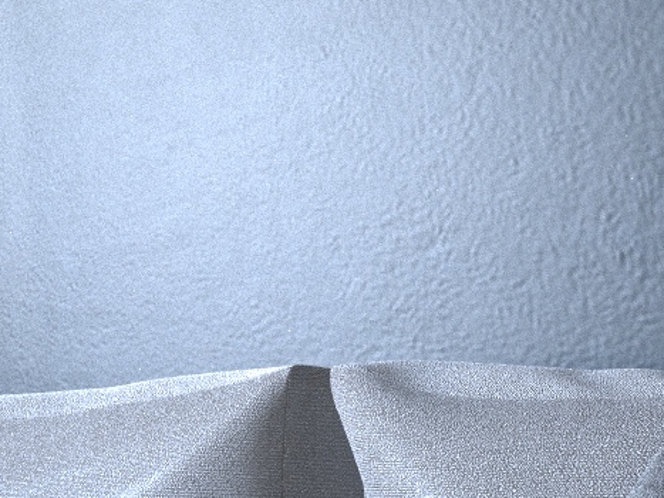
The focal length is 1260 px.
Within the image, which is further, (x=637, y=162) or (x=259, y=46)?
(x=259, y=46)

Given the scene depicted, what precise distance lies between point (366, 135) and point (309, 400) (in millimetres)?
408

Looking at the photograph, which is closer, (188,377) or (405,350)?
(188,377)

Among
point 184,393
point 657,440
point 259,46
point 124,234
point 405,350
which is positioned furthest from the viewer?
point 124,234

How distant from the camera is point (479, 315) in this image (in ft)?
4.50

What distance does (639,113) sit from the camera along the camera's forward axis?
49.9 inches

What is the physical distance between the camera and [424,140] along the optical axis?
1.41 m

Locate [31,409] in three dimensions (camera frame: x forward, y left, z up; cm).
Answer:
(140, 34, -18)

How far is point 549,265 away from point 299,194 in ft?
1.10

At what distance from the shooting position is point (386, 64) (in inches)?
56.7

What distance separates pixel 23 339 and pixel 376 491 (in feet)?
3.11

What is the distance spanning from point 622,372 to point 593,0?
1.40 ft

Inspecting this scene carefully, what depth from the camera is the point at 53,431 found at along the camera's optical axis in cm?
132

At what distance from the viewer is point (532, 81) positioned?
52.5 inches

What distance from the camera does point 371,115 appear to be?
145 cm

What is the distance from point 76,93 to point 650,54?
32.4 inches

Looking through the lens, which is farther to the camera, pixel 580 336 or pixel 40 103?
pixel 40 103

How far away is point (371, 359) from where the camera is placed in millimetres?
1456

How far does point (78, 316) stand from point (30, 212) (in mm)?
180

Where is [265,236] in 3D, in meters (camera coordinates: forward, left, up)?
(1.55, 0.08, 0.01)

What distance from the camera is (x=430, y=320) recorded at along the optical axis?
141 centimetres

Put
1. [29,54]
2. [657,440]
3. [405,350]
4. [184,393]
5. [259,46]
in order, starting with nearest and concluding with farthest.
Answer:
1. [657,440]
2. [184,393]
3. [405,350]
4. [259,46]
5. [29,54]

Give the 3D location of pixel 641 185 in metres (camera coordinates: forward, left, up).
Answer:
(1.27, -0.30, 0.06)
